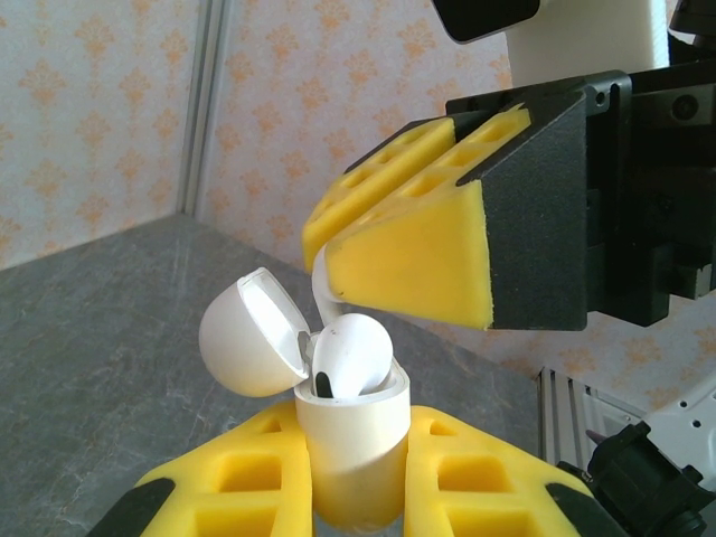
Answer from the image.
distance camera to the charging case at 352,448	7.6 centimetres.
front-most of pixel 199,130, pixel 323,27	Pixel 323,27.
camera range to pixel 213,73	75.4 centimetres.
